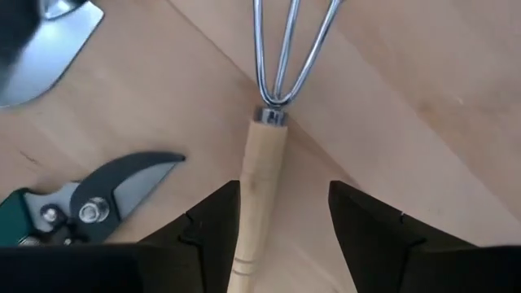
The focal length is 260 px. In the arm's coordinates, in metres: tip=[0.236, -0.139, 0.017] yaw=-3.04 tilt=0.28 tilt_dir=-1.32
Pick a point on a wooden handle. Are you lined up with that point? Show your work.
Wooden handle: pixel (260, 203)
Where the gripper would land: (284, 182)
Gap right in the image ≈ -0.012 m
Gap up in the image ≈ -0.006 m
Image right, in the arm's axes = (cos(yaw), sin(yaw)) = (cos(-3.04), sin(-3.04)) = (-0.995, -0.101)
Image up, in the arm's axes = (-sin(yaw), cos(yaw)) = (0.101, -0.995)
Move = gap right × image right + gap up × image up = -0.012 × (-0.995, -0.101) + (-0.006) × (0.101, -0.995) = (0.011, 0.007) m
New position = tip + move = (0.236, -0.139) + (0.011, 0.007) = (0.247, -0.132) m
Distance to move = √(0.011² + 0.007²) = 0.013 m
Lined up (within 0.02 m)? 0.013 < 0.02, so yes
